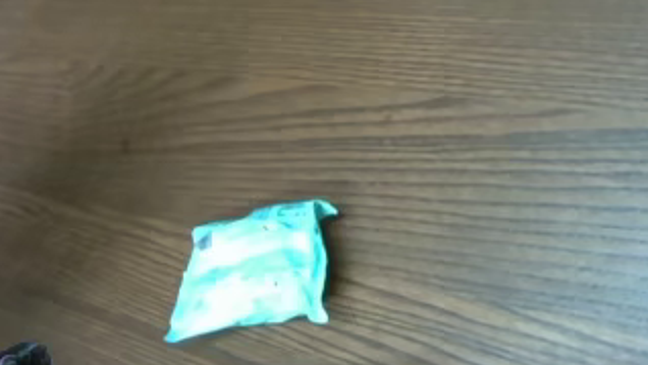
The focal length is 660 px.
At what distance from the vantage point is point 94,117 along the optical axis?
57.4 centimetres

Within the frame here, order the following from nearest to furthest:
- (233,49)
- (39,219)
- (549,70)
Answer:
(549,70) < (233,49) < (39,219)

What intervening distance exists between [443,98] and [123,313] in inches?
11.20

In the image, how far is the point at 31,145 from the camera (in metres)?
0.606

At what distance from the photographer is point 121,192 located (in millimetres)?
539

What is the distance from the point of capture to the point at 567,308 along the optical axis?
357 mm

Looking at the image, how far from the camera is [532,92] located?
0.393 m

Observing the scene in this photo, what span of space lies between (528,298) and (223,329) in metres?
0.208

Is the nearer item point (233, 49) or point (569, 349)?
point (569, 349)

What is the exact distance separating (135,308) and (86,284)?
56 millimetres

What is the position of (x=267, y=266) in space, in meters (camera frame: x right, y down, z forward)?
(-0.034, 0.052, 0.423)

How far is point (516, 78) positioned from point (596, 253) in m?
0.117

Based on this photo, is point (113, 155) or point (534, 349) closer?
point (534, 349)

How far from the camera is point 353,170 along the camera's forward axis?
1.450 feet

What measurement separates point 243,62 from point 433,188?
0.189 m

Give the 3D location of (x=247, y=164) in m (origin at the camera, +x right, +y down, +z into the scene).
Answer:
(-0.054, -0.014, 0.485)

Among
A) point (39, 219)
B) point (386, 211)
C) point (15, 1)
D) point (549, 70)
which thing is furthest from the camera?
point (15, 1)

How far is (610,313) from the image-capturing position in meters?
0.346

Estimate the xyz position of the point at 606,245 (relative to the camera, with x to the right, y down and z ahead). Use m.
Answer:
(0.155, 0.035, 0.355)

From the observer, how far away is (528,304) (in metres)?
0.368

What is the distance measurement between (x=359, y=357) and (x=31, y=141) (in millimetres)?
373

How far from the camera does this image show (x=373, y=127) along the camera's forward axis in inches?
17.38

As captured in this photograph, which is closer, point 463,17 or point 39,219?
point 463,17
